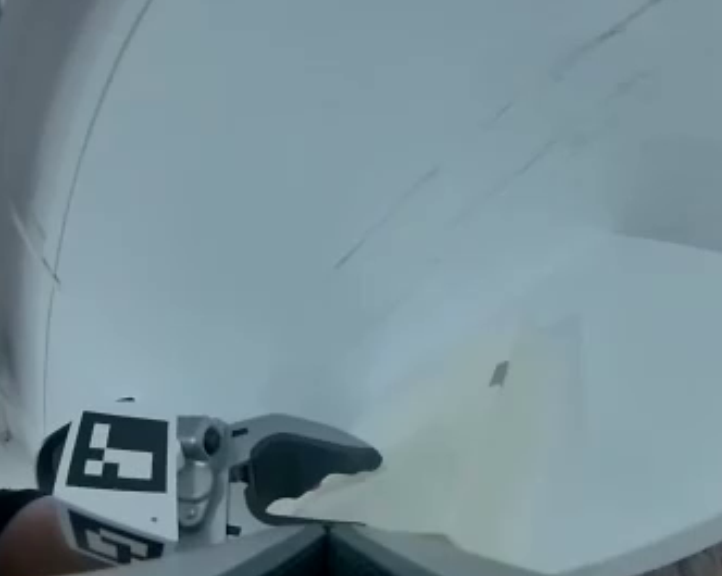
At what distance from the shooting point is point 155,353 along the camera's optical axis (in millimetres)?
1147

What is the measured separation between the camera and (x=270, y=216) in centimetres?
83.6

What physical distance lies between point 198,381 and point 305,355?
0.503 meters

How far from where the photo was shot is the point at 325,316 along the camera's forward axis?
83.1 centimetres

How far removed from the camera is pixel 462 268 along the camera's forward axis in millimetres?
691

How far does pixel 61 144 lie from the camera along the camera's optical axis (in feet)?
3.714

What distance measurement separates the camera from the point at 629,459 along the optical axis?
15.9 cm

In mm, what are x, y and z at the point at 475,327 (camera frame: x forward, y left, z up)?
(696, -247, -78)

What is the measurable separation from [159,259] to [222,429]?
1.039 meters

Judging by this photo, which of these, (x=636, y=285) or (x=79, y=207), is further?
(x=79, y=207)

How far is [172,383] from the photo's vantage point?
1147mm

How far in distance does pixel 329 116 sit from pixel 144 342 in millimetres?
1076

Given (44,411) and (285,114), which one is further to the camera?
(44,411)

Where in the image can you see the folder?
(492, 442)

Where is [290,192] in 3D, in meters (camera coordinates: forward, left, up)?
(0.804, 0.168, 0.236)

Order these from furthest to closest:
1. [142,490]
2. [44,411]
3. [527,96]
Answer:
[44,411] → [527,96] → [142,490]

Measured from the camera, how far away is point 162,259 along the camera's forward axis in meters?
1.018

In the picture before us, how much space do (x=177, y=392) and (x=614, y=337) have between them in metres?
1.359
